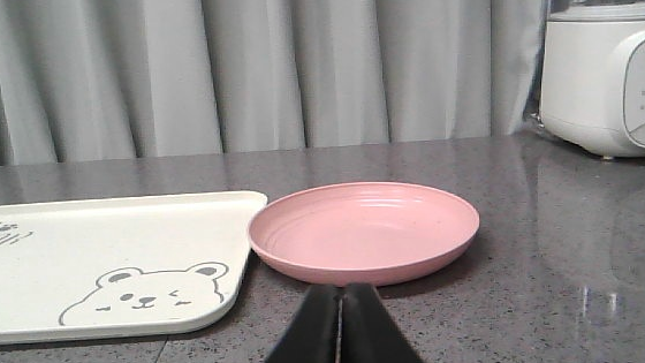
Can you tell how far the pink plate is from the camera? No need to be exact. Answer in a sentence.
I'd say 51 centimeters.
